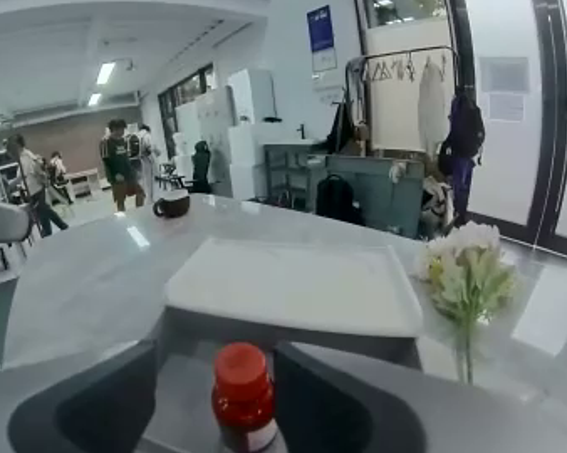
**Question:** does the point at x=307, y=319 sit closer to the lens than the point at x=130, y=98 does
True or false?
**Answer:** true

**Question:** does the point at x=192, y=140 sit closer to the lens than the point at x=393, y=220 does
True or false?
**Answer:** false

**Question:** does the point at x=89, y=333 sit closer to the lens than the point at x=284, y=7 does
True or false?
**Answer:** true

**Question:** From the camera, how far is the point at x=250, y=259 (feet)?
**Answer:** 1.0 ft

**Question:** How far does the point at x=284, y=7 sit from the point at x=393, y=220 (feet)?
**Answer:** 8.6 ft

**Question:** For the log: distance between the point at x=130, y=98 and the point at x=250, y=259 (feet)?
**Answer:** 21.8 ft

